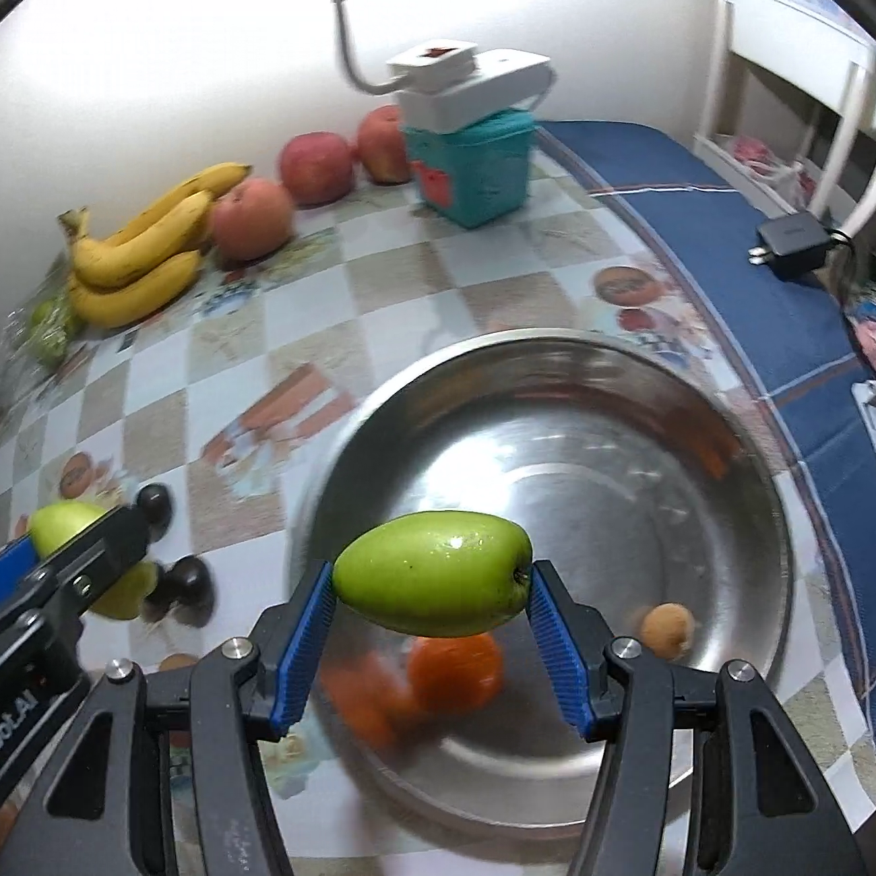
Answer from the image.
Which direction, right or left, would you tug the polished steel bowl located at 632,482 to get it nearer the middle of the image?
Left.
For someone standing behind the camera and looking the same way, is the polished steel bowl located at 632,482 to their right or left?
Right.
